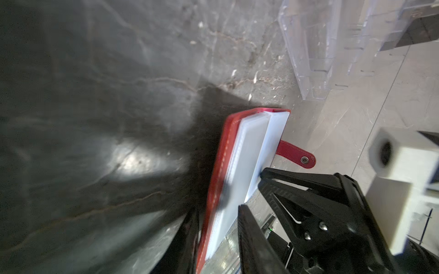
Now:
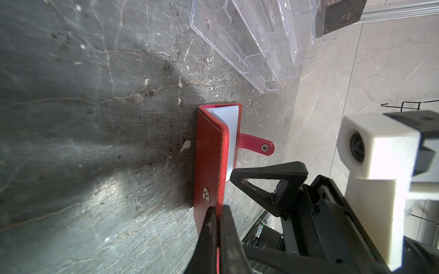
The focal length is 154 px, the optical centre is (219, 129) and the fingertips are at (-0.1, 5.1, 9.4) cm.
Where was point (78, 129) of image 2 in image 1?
[176, 114]
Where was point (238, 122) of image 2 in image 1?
[284, 128]
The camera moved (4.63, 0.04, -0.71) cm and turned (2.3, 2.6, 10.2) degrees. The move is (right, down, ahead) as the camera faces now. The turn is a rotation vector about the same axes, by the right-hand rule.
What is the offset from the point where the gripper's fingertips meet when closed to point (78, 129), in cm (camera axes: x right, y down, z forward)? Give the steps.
In image 1: (176, 114)
Lens distortion: small
Without the rotation = (176, 114) rotated by (-2.3, -2.6, -10.2) degrees = (167, 129)
Disparity in x = 167 − 78 = 89 px
Pixels from centre = 167 − 219 = -52 px
Depth = (focal length × move right − pixels from centre × move ahead) ÷ disparity = (154 × 4.63 − (-52) × (-0.71)) ÷ 89 = (713.02 − 36.92) ÷ 89 = 676.1 ÷ 89 = 7.6 cm
Right of the camera = (x − centre x) × depth ÷ focal length = (78 − 219) × 7.6 ÷ 154 = -7.0 cm
Down from the camera = (y − centre y) × depth ÷ focal length = (129 − 129) × 7.6 ÷ 154 = 0.0 cm
From the fingertips = (right, down, depth) − fingertips = (-7.0, 0.0, 7.6) − (-0.1, 5.1, 9.4) = (-6.9, -5.1, -1.8) cm
Would the fingertips close on that exact spot? no
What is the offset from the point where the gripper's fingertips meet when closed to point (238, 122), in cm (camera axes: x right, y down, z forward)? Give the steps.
In image 1: (284, 128)
Lens distortion: small
Without the rotation = (284, 128) rotated by (-2.3, -2.6, -10.2) degrees = (275, 123)
Disparity in x = 275 − 238 = 37 px
Pixels from centre = 275 − 219 = 56 px
Depth = (focal length × move right − pixels from centre × move ahead) ÷ disparity = (154 × 4.63 − 56 × (-0.71)) ÷ 37 = (713.02 − (-39.76)) ÷ 37 = 752.78 ÷ 37 = 20.3 cm
Right of the camera = (x − centre x) × depth ÷ focal length = (238 − 219) × 20.3 ÷ 154 = 2.5 cm
Down from the camera = (y − centre y) × depth ÷ focal length = (122 − 129) × 20.3 ÷ 154 = -0.9 cm
From the fingertips = (right, down, depth) − fingertips = (2.5, -0.9, 20.3) − (-0.1, 5.1, 9.4) = (2.6, -6.0, 10.9) cm
Would the fingertips close on that exact spot? no
